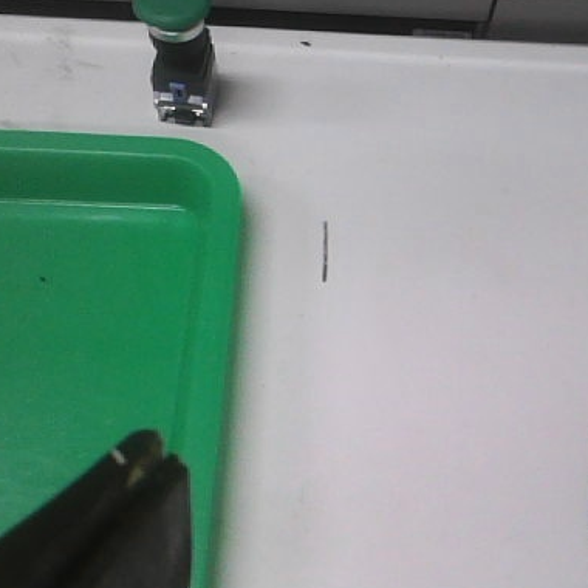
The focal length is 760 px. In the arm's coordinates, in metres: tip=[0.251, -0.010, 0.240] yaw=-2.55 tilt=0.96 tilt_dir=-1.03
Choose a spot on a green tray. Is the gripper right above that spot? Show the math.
Green tray: pixel (58, 266)
Going straight down, the gripper lands: below the picture
Offset right in the picture ≈ -0.146 m
Offset up in the picture ≈ 0.175 m
Picture right, in the arm's axes = (cos(yaw), sin(yaw)) = (cos(-2.55), sin(-2.55)) = (-0.830, -0.558)
Picture up, in the arm's axes = (-sin(yaw), cos(yaw)) = (0.558, -0.830)
Move = offset right * picture right + offset up * picture up = -0.146 * (-0.830, -0.558) + 0.175 * (0.558, -0.830) = (0.219, -0.064) m
Target = tip + move = (0.251, -0.010) + (0.219, -0.064) = (0.470, -0.074) m
Length of the move = sqrt(0.219^2 + (-0.064)^2) = 0.228 m
Lined up (within 0.02 m)? 0.228 >= 0.02, so no
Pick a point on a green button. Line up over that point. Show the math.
Green button: pixel (167, 2)
Going straight down, the gripper lands: below the picture
Offset right in the picture ≈ -0.095 m
Offset up in the picture ≈ 0.284 m
Picture right, in the arm's axes = (cos(yaw), sin(yaw)) = (cos(-2.55), sin(-2.55)) = (-0.830, -0.558)
Picture up, in the arm's axes = (-sin(yaw), cos(yaw)) = (0.558, -0.830)
Move = offset right * picture right + offset up * picture up = -0.095 * (-0.830, -0.558) + 0.284 * (0.558, -0.830) = (0.237, -0.183) m
Target = tip + move = (0.251, -0.010) + (0.237, -0.183) = (0.488, -0.193) m
Length of the move = sqrt(0.237^2 + (-0.183)^2) = 0.299 m
Lined up before moving (within 0.02 m)? 0.299 >= 0.02, so no
